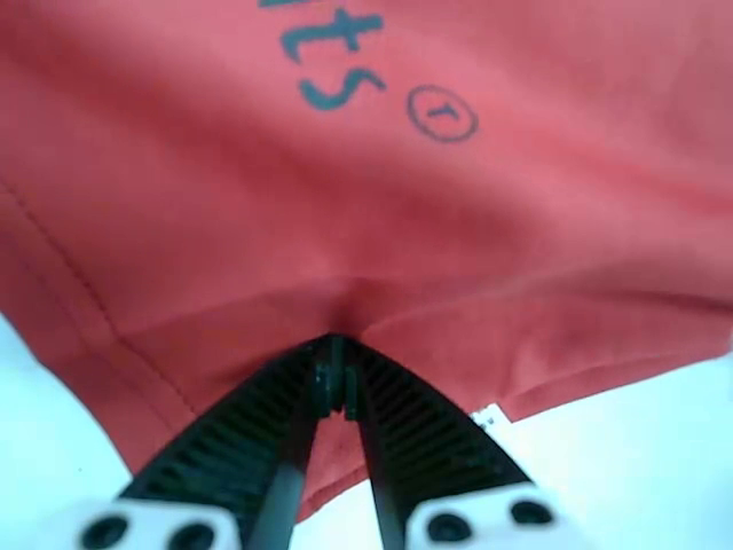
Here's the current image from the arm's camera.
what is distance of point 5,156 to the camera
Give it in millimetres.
98 millimetres

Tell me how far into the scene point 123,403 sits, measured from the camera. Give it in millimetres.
122 millimetres

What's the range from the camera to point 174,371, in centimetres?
12.2 centimetres

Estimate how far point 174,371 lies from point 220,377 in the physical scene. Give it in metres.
0.011 metres

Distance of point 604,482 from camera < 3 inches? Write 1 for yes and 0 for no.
0

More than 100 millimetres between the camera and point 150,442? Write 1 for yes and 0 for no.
1

